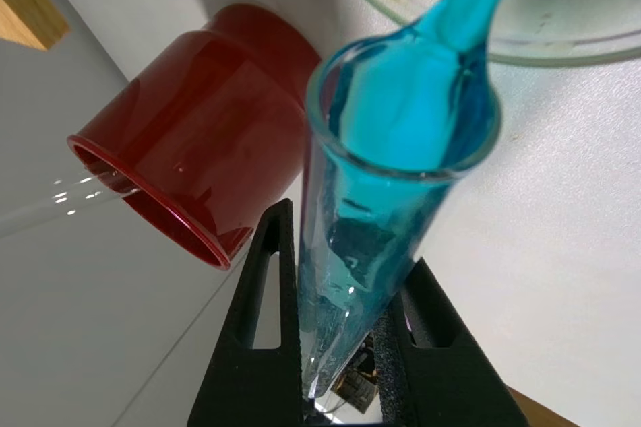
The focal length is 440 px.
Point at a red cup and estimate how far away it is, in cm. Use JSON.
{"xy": [199, 130], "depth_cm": 15.7}
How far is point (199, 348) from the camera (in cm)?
60.4
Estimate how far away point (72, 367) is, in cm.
43.8
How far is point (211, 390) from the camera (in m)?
0.07
